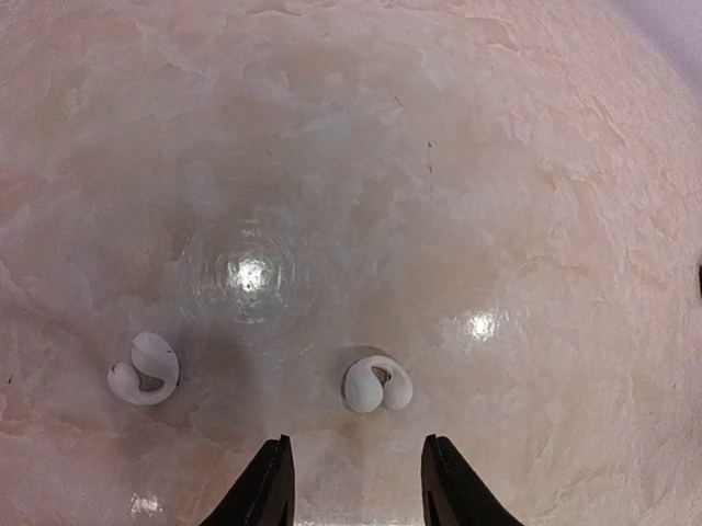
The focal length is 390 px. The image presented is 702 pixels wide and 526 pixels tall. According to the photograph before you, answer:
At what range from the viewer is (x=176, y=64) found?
0.150 meters

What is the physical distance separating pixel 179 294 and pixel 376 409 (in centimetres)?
9.2

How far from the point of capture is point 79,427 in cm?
11.5

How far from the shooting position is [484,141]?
19.6 centimetres

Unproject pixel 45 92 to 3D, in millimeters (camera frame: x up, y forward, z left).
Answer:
(80, 128, 143)

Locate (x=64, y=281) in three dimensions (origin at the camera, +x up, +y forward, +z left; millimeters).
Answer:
(-7, 123, 113)

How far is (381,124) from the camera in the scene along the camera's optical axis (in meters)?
0.177

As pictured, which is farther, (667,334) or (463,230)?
(667,334)

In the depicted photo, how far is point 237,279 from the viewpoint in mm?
145

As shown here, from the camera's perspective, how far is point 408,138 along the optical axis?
18.0 cm

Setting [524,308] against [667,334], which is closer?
[524,308]

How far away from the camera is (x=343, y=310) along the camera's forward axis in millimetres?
156

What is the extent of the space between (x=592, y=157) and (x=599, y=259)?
0.075 metres

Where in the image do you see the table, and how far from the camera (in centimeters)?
[461,164], 18.8 centimeters

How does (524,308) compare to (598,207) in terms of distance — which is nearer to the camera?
(524,308)

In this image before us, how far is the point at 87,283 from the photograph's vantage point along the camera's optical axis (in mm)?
126

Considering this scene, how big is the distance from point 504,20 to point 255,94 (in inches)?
7.69

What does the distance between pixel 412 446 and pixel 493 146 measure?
0.159 m

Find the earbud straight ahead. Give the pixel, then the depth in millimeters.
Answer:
[376, 385], 144 millimeters
